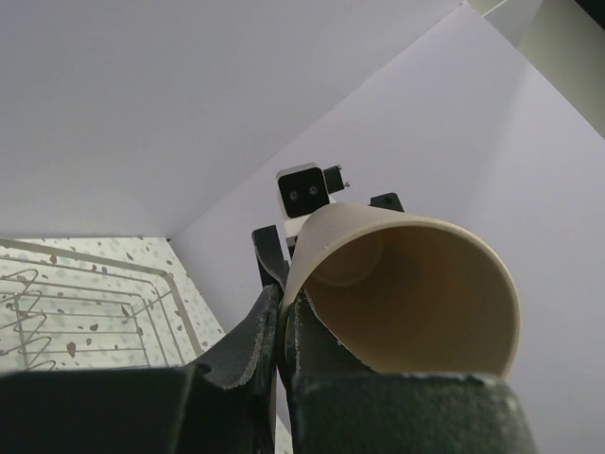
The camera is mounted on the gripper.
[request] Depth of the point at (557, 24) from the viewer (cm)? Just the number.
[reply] 224.7
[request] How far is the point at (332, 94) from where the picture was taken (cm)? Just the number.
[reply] 82.8
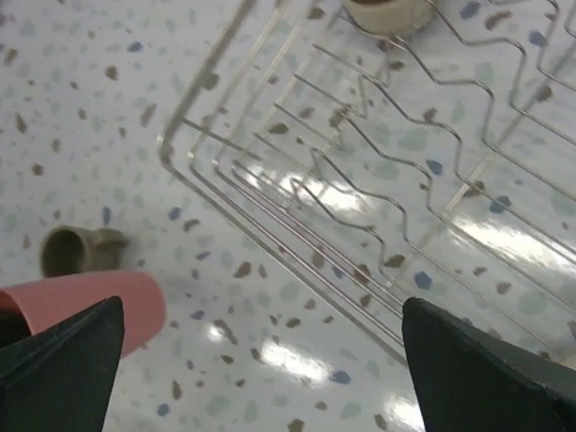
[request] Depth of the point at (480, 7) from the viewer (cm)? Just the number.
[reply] 39.6
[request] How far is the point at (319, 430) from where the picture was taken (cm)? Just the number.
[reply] 40.3
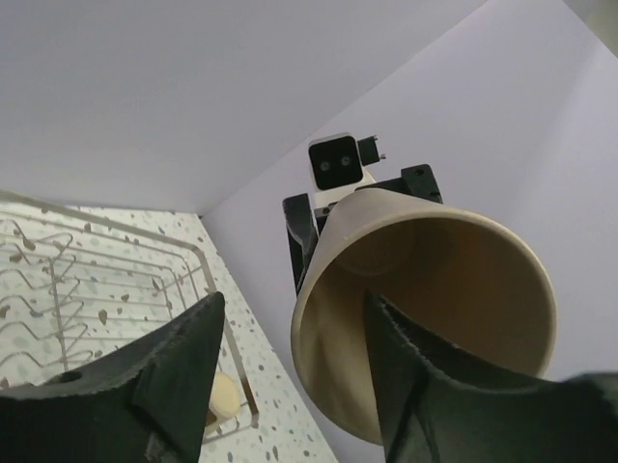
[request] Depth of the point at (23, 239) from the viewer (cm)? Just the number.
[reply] 50.8
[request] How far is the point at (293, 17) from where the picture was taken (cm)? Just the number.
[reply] 52.5
